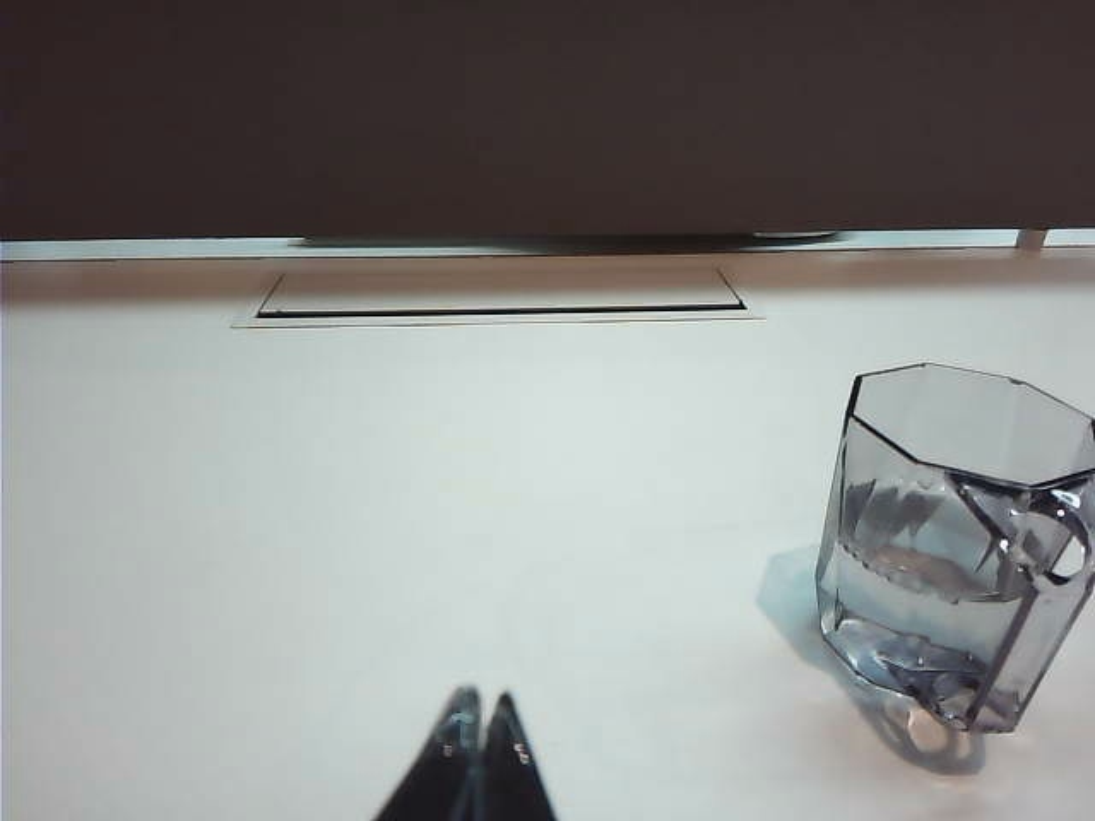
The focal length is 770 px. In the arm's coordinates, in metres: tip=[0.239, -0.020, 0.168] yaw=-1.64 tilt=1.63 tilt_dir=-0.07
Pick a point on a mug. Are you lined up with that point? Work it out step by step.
Mug: pixel (957, 544)
Spot straight below the gripper: below the picture
Offset right in the picture ≈ 0.126 m
Offset up in the picture ≈ 0.125 m
Picture right, in the arm's axes = (cos(yaw), sin(yaw)) = (cos(-1.64), sin(-1.64)) = (-0.069, -0.998)
Picture up, in the arm's axes = (-sin(yaw), cos(yaw)) = (0.998, -0.069)
Move = offset right × picture right + offset up × picture up = 0.126 × (-0.069, -0.998) + 0.125 × (0.998, -0.069) = (0.116, -0.134) m
Goal = tip + move = (0.239, -0.020) + (0.116, -0.134) = (0.355, -0.154) m
Distance to move = √(0.116² + (-0.134)²) = 0.177 m
Lined up (within 0.02 m)? 0.177 ≥ 0.02, so no
